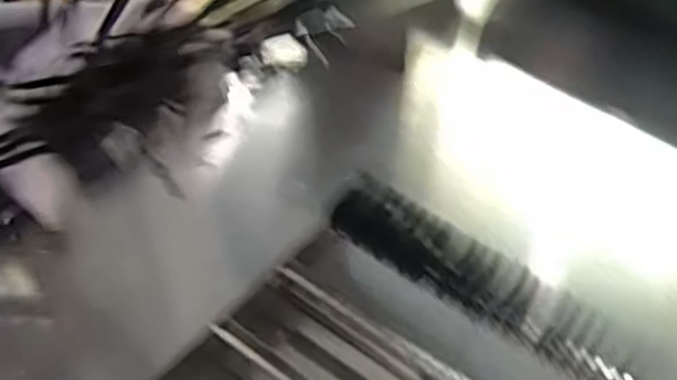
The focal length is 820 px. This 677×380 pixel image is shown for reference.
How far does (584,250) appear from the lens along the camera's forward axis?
1.096 metres

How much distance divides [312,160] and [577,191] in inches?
13.64

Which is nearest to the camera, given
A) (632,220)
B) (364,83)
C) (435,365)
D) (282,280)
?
(435,365)

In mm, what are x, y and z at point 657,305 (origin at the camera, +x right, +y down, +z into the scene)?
(433, 156, 1110)

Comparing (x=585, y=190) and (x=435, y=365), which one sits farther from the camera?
(x=585, y=190)

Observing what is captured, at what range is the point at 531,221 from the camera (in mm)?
1097

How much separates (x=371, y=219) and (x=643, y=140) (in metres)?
0.394

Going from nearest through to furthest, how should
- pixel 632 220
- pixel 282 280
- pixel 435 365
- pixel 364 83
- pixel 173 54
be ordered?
pixel 173 54 < pixel 435 365 < pixel 282 280 < pixel 364 83 < pixel 632 220

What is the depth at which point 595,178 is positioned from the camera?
1.001 m

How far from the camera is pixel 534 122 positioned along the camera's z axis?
993mm

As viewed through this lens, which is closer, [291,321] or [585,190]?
[291,321]

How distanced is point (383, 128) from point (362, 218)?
243 millimetres

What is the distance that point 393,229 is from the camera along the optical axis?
27.26 inches

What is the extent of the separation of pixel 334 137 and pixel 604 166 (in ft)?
1.087

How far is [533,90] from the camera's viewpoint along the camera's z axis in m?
0.961

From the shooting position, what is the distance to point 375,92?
0.921m

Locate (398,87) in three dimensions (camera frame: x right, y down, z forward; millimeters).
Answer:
(68, -115, 917)

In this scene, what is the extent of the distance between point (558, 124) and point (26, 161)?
2.443ft

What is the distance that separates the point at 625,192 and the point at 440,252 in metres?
0.411

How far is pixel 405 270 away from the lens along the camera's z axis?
0.691m

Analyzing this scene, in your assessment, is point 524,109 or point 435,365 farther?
point 524,109

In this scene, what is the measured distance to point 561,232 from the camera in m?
1.093

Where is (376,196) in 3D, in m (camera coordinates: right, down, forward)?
(0.034, 0.005, 0.711)
